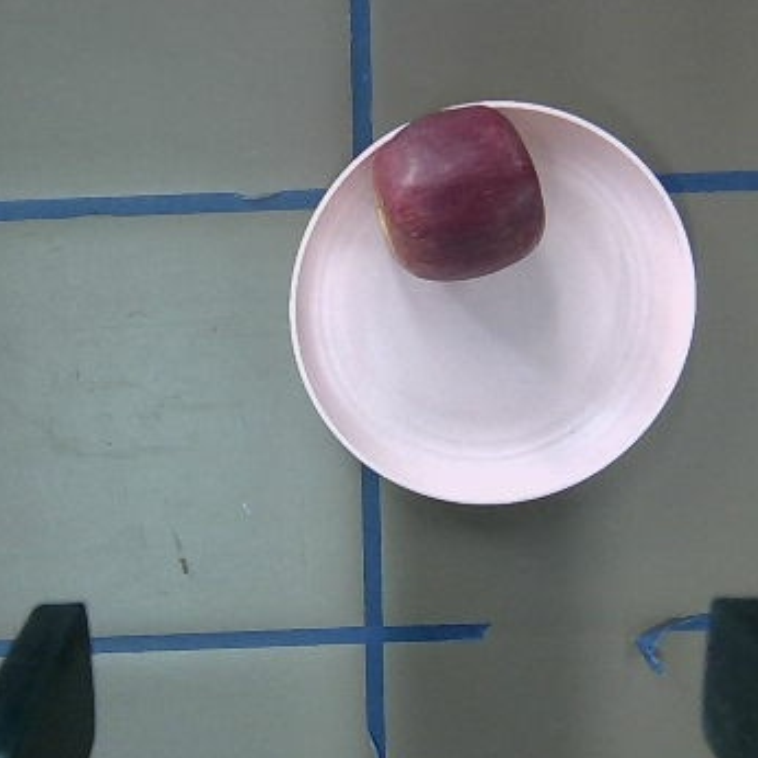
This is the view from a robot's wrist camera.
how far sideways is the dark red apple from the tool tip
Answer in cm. 4 cm right
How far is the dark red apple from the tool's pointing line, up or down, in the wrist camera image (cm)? 6 cm up
